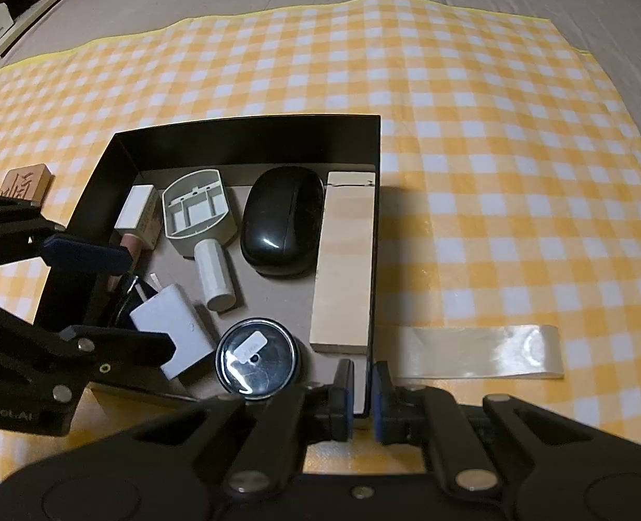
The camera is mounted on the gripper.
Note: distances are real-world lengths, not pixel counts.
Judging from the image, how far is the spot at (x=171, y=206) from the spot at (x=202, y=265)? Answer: 67 mm
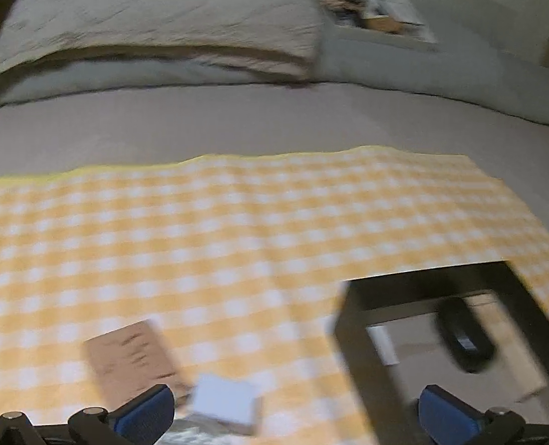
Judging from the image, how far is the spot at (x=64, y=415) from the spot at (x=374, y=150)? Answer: 557 mm
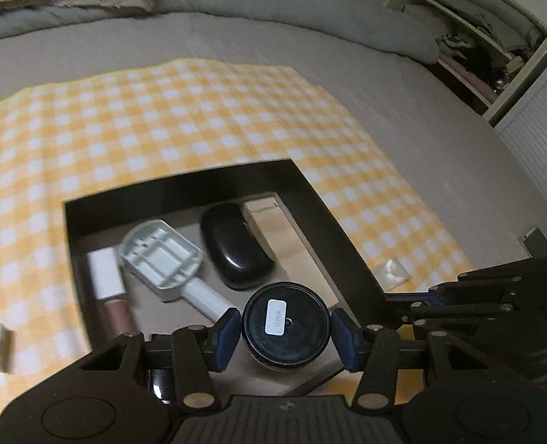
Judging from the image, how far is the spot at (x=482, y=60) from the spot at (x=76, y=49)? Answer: 1675 mm
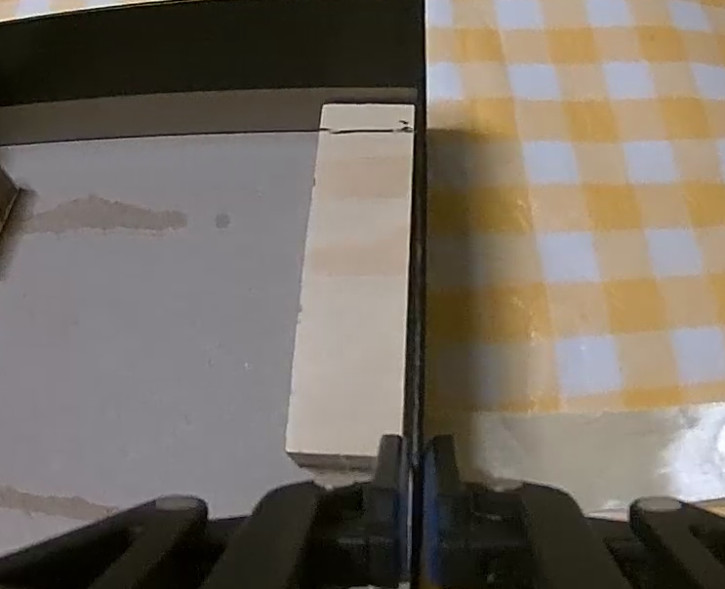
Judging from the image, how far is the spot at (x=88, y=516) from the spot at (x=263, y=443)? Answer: 64 mm
